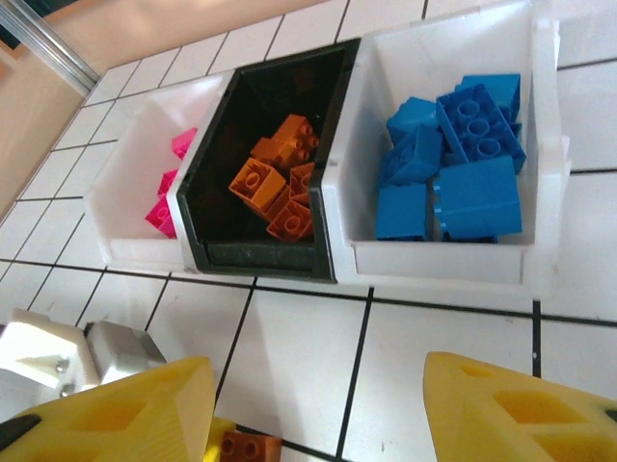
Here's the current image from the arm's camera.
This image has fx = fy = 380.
**Is the Euclidean distance from the gripper fingertips to the black container at pixel [305, 84] at most 0.5 m?
[A] No
[B] Yes**
B

**Relative to the photo, should the orange lego at pixel [241, 447] be pushed down or up so it arrives at the blue brick at pixel [476, 206]?
[A] up
[B] down**
A

**in the photo, does the blue brick at pixel [476, 206] have to go down or up to get to the white container at pixel [418, 60]?
[A] down
[B] up**
B

**Moving the blue brick at pixel [476, 206] so it sits at the black container at pixel [305, 84]: farther from the camera, or closer to the camera?
[A] farther
[B] closer**
A

**which direction does the white container at pixel [418, 60] have to move sideways to be centered in the pic?
[A] right
[B] left**
B

**Which direction, right or left, would a robot push the blue brick at pixel [476, 206] to get it to the orange lego at pixel [241, 447]?
[A] left
[B] right**
A

